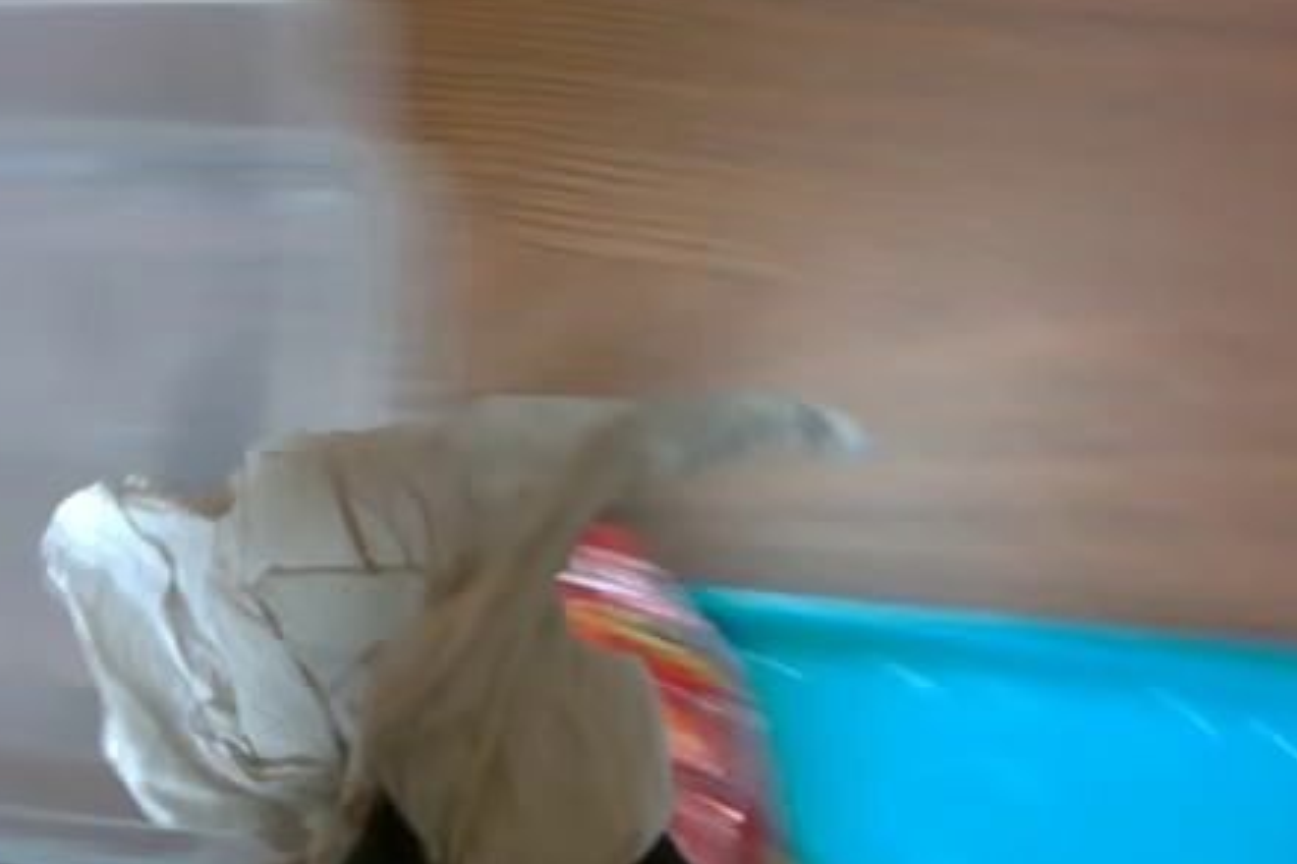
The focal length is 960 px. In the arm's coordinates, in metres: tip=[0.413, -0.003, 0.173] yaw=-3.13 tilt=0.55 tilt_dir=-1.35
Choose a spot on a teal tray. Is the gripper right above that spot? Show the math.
Teal tray: pixel (1118, 812)
Going straight down, the gripper lands at: (598, 639)
Error right in the image ≈ 0.136 m
Error up in the image ≈ -0.042 m
Image right, in the arm's axes = (cos(yaw), sin(yaw)) = (cos(-3.13), sin(-3.13)) = (-1.000, -0.012)
Image up, in the arm's axes = (-sin(yaw), cos(yaw)) = (0.012, -1.000)
Move = error right × image right + error up × image up = 0.136 × (-1.000, -0.012) + (-0.042) × (0.012, -1.000) = (-0.137, 0.040) m
New position = tip + move = (0.413, -0.003) + (-0.137, 0.040) = (0.276, 0.037) m
Distance to move = √((-0.137)² + 0.040²) = 0.143 m
Lined up (within 0.02 m)? 0.143 ≥ 0.02, so no
